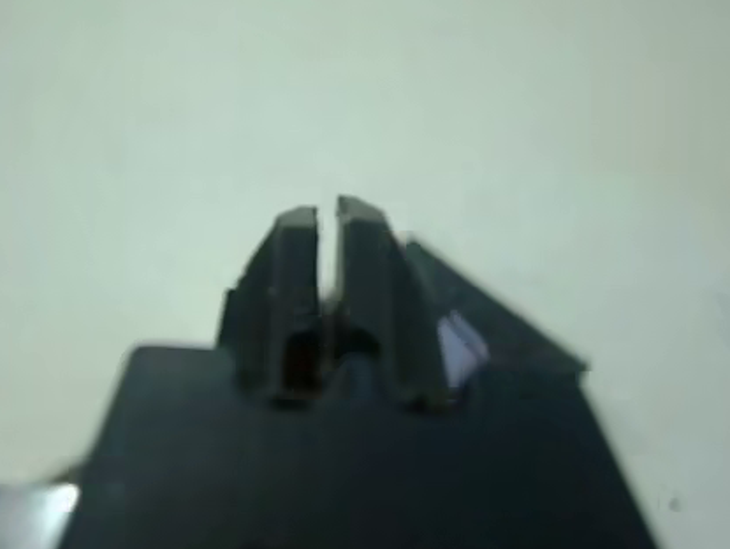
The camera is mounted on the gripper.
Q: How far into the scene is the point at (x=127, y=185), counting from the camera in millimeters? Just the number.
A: 208
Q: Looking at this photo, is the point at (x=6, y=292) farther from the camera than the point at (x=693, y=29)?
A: nope
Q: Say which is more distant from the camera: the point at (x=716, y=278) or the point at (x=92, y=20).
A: point at (x=92, y=20)
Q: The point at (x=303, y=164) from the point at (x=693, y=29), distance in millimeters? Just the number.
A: 260
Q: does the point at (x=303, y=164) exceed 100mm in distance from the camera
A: yep
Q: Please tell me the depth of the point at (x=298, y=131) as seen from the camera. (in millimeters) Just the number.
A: 238
